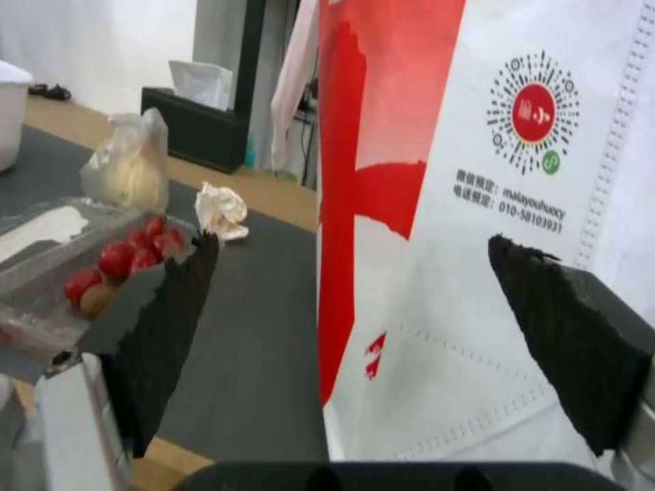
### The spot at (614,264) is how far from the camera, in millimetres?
around 169 mm

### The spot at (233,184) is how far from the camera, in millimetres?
around 682 mm

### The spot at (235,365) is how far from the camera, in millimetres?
around 286 mm

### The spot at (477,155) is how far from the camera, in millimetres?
around 168 mm

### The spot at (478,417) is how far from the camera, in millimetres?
around 188 mm

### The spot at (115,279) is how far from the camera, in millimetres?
around 303 mm

